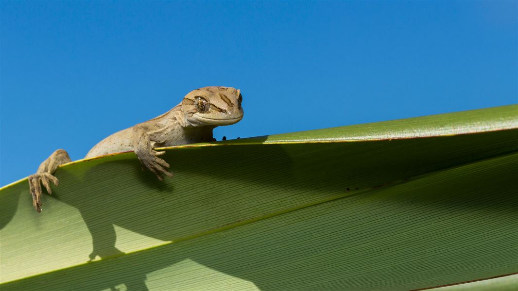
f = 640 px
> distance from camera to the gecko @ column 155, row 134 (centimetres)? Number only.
17.6
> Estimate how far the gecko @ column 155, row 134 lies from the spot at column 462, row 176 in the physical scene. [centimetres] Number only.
8.8
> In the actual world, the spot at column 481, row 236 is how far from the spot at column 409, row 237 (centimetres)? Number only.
1.3
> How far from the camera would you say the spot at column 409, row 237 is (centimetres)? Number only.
12.5
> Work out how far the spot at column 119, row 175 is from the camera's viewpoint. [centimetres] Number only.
13.2
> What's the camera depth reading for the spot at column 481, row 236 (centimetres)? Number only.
12.2
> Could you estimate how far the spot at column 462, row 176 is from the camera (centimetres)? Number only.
12.0
